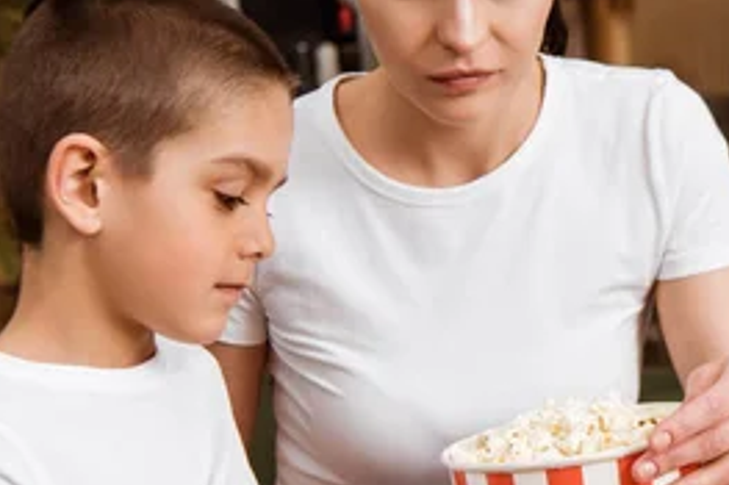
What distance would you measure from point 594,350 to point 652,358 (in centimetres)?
312

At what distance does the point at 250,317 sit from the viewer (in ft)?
5.22

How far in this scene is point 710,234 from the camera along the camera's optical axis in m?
1.56

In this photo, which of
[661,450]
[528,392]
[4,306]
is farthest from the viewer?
[4,306]

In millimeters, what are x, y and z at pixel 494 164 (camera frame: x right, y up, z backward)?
(98, 58, -1573)

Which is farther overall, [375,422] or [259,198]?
[375,422]

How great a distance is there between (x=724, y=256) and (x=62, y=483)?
59 cm

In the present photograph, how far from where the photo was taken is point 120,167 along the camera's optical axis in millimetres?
1212

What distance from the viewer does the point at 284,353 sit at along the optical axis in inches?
62.5

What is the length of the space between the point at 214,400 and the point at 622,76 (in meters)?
0.46

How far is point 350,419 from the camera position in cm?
154

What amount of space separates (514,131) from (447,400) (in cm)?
21

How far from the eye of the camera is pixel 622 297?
157cm

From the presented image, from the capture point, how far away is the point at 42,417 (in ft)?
3.91

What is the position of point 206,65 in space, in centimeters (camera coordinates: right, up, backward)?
(-9, 10, -122)

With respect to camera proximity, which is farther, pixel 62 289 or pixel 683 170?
pixel 683 170

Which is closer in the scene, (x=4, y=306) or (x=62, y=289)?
(x=62, y=289)

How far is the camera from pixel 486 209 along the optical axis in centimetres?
155

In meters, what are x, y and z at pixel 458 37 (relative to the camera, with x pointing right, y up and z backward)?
(0.06, 0.14, -1.42)

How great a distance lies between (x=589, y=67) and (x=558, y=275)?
0.20 metres

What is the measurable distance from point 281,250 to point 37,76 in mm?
367

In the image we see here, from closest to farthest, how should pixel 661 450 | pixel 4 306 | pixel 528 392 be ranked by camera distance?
pixel 661 450
pixel 528 392
pixel 4 306

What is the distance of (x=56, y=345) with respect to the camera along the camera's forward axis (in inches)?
48.6
